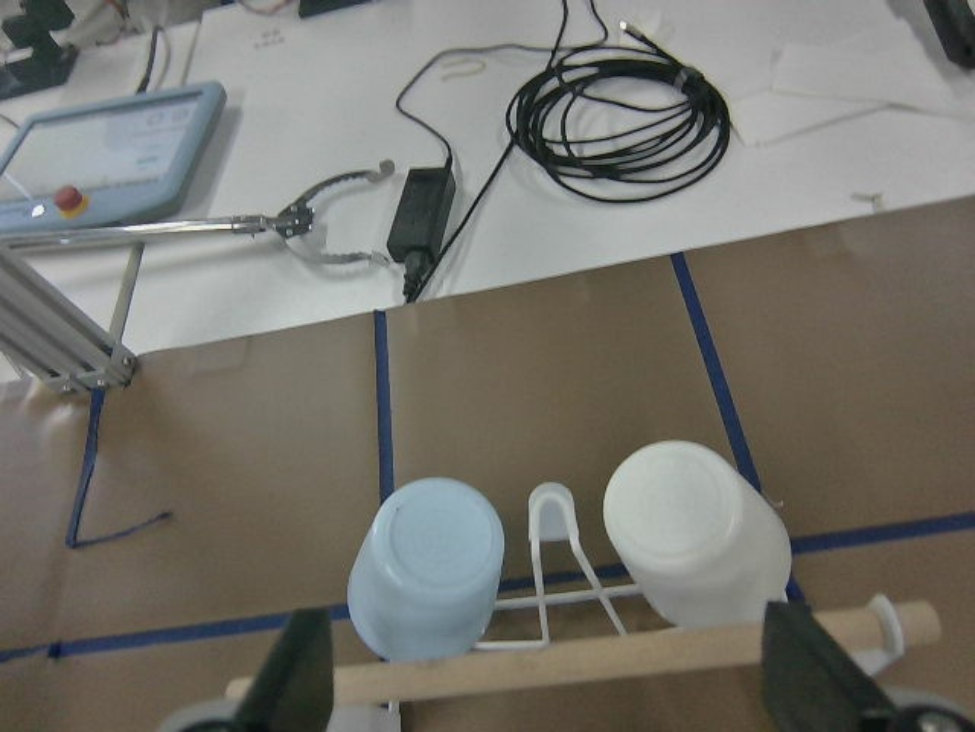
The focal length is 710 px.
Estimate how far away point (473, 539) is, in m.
0.32
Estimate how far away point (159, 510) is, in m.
0.51
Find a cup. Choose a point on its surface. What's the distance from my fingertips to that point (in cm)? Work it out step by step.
Where the fingertips would meet: pixel (542, 621), depth ≈ 16.0 cm
Cup: pixel (706, 549), depth ≈ 32.9 cm
Forward = object depth - fingertip depth = 32.9 - 16.0 = 16.9 cm
Right of the fingertips ≈ 8.8 cm
Down from the fingertips ≈ 2.8 cm
Straight-line distance = √(forward² + right² + down²) = √(16.9² + 8.8² + 2.8²) = 19.3 cm
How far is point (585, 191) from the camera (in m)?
0.67
